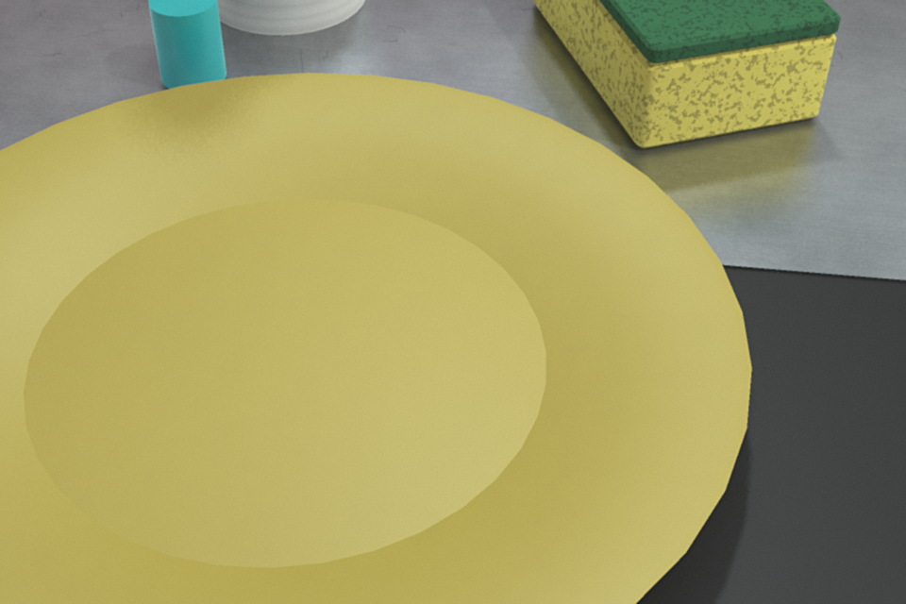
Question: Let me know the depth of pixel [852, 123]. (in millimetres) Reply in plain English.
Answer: The depth is 423 millimetres.

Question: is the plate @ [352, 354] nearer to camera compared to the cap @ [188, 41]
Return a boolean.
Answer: True

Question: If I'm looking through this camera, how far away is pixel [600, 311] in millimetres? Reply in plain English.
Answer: Approximately 339 millimetres.

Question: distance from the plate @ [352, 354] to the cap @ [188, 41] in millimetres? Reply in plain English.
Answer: They're about 144 millimetres apart.

